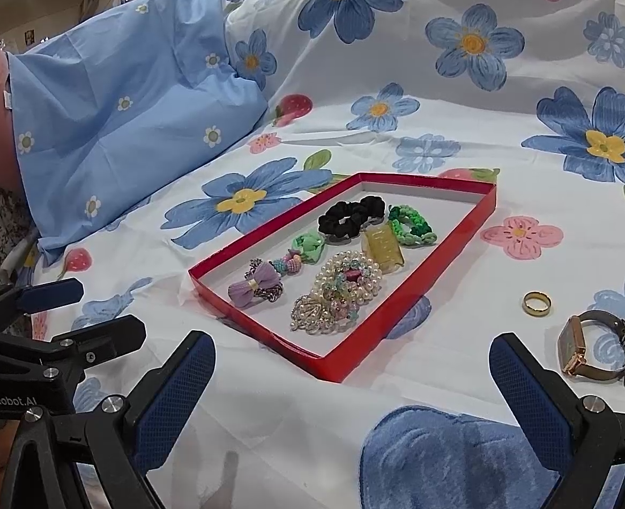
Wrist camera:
the plain blue cover @ (129, 111) minus the white sheet @ (531, 138) depth	29 cm.
distance between the plain blue cover @ (129, 111) and the watch @ (598, 348)	98 cm.
closer: the watch @ (598, 348) or the point at (451, 486)	The point at (451, 486).
the point at (427, 198) depth (from camera)	40 cm.
dist the point at (177, 87) to the point at (451, 486)	97 cm.
the point at (96, 314) depth value	30 cm.
